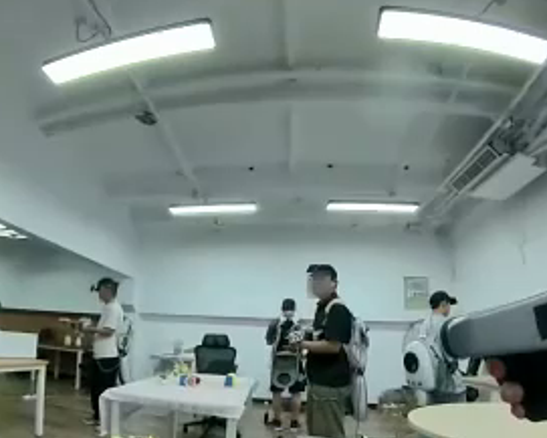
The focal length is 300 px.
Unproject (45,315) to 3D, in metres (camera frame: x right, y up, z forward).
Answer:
(-4.677, -1.828, 4.932)

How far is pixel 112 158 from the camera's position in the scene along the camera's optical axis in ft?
13.666

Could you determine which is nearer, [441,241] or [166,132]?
[166,132]

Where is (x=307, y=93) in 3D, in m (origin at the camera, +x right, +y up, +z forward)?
(0.372, 1.295, 3.223)

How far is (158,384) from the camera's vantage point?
1.817 m

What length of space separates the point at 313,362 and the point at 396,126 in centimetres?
309.9

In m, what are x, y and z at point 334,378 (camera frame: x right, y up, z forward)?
(0.465, -1.095, 1.968)

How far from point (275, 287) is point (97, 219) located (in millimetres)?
3262

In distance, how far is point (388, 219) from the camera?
18.501 ft

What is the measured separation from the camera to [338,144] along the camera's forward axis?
4.239 meters

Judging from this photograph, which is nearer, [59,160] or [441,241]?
[59,160]

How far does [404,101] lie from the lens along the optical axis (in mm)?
3196

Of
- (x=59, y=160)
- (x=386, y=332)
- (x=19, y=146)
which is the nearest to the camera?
(x=19, y=146)

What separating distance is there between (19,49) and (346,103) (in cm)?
336.8

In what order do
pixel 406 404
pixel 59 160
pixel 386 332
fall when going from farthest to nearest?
pixel 386 332 > pixel 406 404 > pixel 59 160

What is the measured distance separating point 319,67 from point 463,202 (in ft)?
12.029

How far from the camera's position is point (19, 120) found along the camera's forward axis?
109.98 inches

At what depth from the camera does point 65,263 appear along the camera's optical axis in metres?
5.371

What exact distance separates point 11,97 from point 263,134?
119.71 inches

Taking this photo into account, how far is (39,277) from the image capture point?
5.214 m

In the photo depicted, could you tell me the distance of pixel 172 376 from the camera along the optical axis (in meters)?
2.105

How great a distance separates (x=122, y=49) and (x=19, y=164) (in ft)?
7.061

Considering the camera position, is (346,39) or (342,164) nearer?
(346,39)
